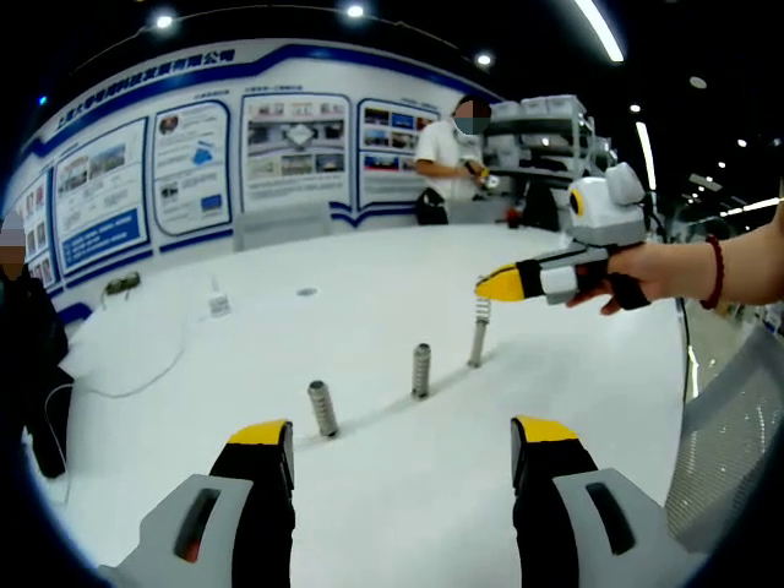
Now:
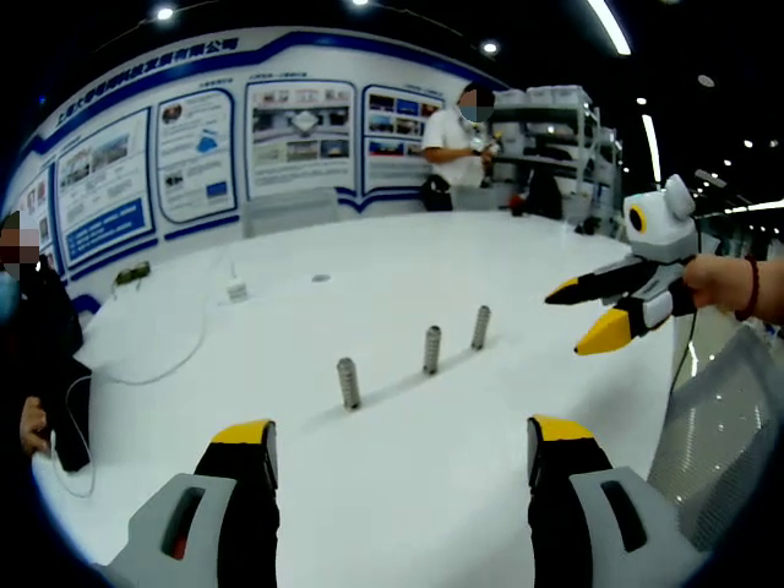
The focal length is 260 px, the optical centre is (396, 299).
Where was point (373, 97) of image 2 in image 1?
[368, 111]
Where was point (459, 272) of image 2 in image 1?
[454, 285]
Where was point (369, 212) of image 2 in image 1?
[364, 227]
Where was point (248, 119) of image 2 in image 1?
[243, 132]
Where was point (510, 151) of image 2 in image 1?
[506, 164]
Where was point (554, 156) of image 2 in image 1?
[549, 167]
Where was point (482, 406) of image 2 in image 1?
[478, 433]
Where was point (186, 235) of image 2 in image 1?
[181, 248]
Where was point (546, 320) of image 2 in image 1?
[548, 332]
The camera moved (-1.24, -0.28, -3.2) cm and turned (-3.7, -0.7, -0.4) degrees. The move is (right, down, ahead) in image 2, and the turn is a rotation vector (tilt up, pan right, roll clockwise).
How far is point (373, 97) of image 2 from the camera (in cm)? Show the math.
Match in image 1: (368, 111)
Lens distortion: too large to triangulate
Estimated depth: about 184.4 cm
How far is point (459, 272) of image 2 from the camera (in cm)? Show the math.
Match in image 1: (454, 285)
Lens distortion: small
Corrected for the turn = (454, 285) rotated by (3.7, 0.7, 0.4) degrees = (458, 268)
Shift in y = 268 - 272 = -4 px, too small to triangulate
Estimated depth: about 55.0 cm
